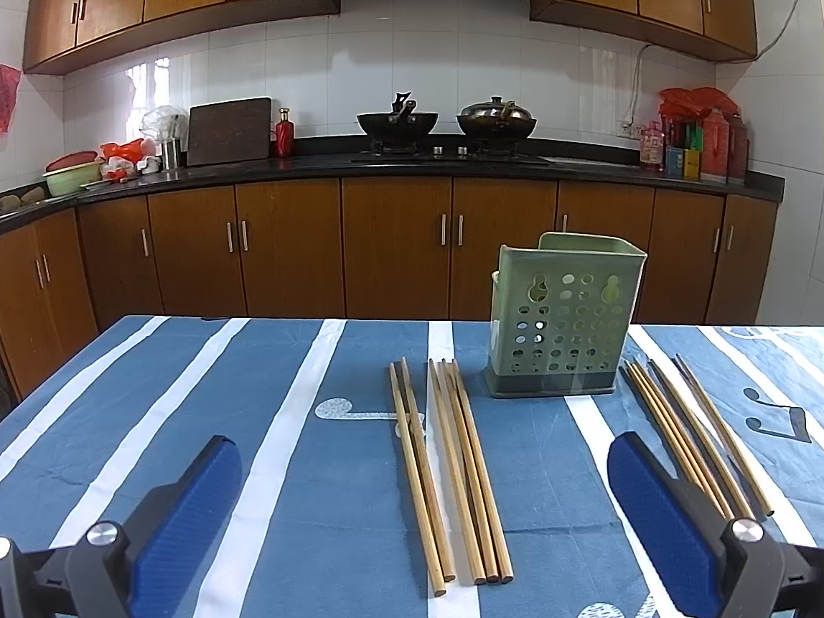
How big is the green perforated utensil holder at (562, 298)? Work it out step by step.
Physical size ≈ 15.7 cm
Opposite edges: (561, 395), (571, 233)
Size in pixels = √((571 − 561)² + (395 − 233)²) = 162 px
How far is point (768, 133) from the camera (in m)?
1.515
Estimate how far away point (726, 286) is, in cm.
166.9
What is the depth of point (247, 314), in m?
1.594
